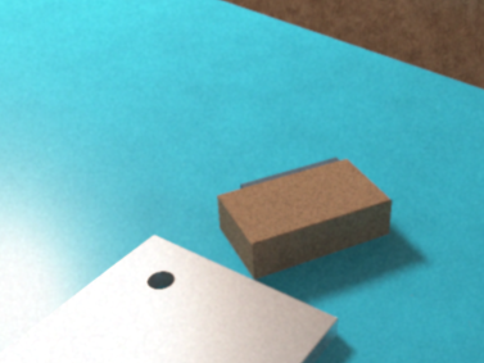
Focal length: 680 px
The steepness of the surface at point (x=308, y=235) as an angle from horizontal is 90 deg.
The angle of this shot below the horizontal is 34 deg.
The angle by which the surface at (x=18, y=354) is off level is 0 deg.
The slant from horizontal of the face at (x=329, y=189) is 0 deg.
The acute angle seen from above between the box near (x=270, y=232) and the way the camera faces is 69 deg.
